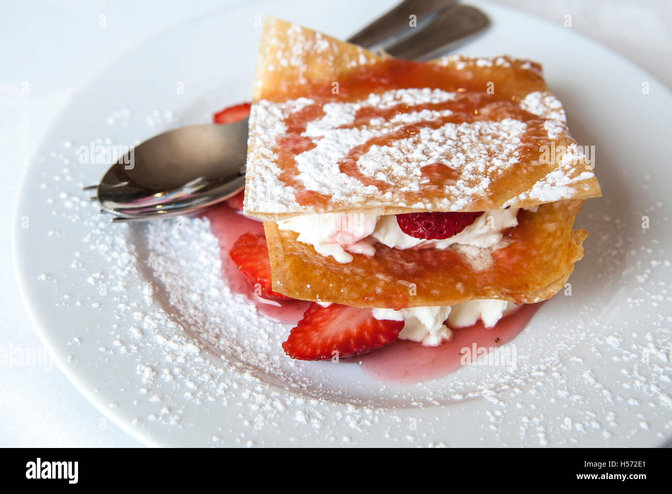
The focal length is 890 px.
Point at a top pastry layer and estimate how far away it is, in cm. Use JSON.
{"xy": [400, 133], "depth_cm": 31.3}
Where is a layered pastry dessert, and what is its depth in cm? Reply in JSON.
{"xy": [407, 189], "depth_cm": 28.7}
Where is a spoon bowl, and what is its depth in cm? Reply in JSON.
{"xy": [177, 171], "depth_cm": 34.3}
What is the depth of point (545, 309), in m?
0.32
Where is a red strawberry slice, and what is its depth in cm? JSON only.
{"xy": [338, 333], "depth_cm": 30.2}
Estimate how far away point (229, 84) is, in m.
0.40
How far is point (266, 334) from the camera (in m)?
0.31
